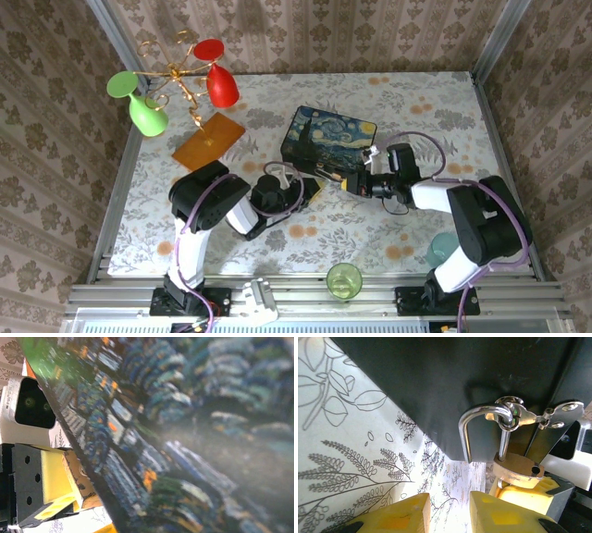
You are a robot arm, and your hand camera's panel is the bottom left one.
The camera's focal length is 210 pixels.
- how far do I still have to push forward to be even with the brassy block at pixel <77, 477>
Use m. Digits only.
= 0.042
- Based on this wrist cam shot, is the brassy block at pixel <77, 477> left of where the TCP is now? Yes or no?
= Yes
